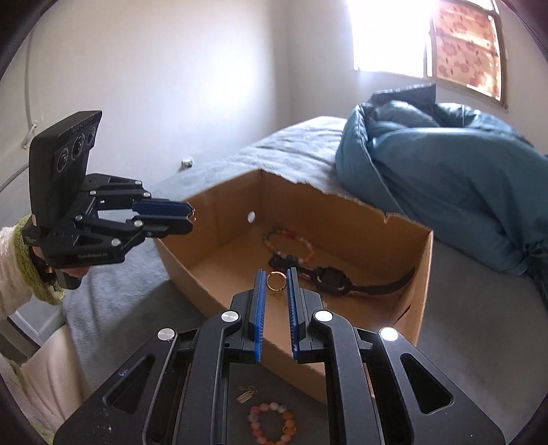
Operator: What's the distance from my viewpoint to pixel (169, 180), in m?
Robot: Approx. 0.605m.
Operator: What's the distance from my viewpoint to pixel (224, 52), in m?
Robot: Approx. 1.202m.
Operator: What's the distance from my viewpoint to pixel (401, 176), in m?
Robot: Approx. 0.431m.
